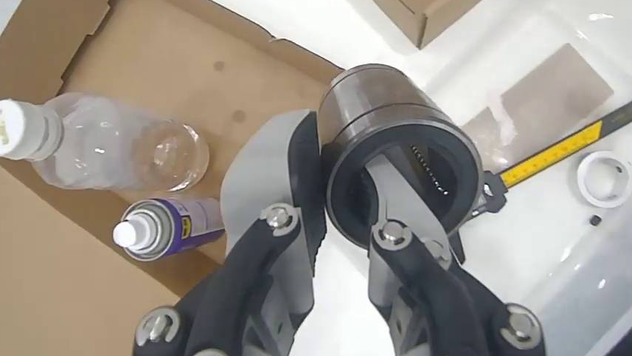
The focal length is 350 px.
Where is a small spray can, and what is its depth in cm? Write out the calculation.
Position in the image: (164, 227)
Endpoints: (159, 199), (175, 253)
Span in pixels = √((175 − 159)² + (253 − 199)²) = 56 px
True span ≈ 4.1 cm
Distance = focal length × true span ÷ span in pixels = 350 × 4.1 ÷ 56 = 25.6 cm
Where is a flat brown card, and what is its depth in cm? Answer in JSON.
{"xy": [556, 90], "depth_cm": 31.8}
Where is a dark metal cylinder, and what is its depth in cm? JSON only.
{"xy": [388, 119], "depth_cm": 11.3}
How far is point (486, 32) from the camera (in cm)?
33.4
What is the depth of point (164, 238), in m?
0.23
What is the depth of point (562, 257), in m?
0.30
